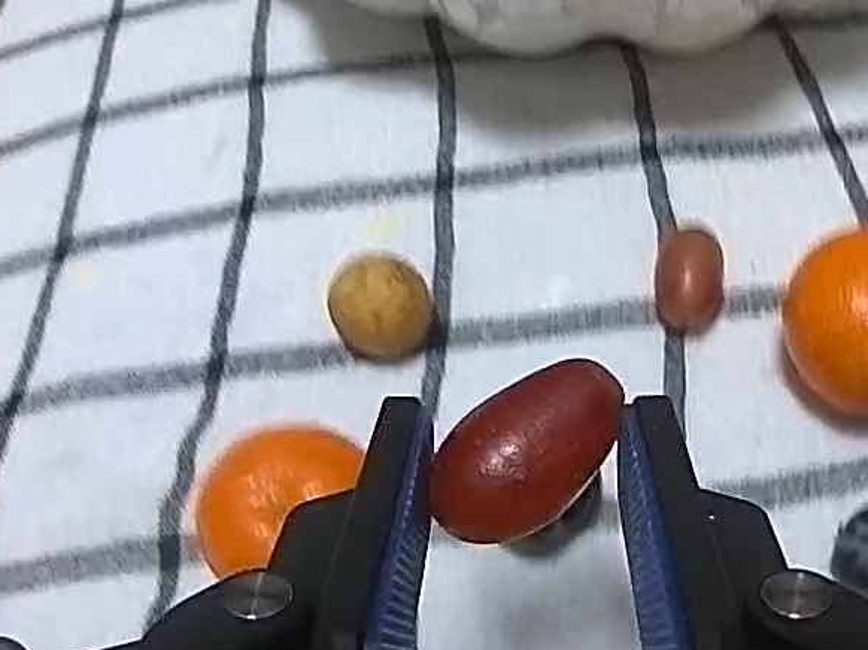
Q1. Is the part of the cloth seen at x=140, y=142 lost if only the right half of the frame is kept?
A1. yes

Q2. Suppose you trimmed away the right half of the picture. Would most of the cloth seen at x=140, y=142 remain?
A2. yes

